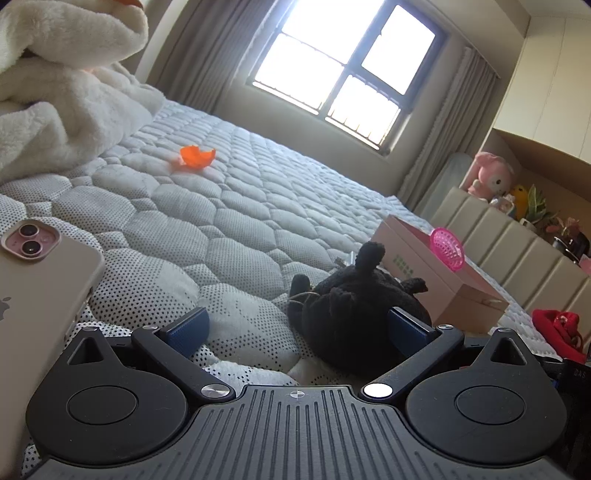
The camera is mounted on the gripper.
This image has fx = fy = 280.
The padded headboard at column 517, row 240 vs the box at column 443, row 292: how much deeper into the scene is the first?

The padded headboard at column 517, row 240 is farther by 0.771m.

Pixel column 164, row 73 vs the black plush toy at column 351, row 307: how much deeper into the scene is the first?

Pixel column 164, row 73 is farther by 1.371m.

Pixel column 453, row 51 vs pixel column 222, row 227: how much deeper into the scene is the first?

Pixel column 453, row 51 is farther by 1.573m.

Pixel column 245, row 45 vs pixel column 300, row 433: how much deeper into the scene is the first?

Pixel column 245, row 45 is farther by 1.507m.

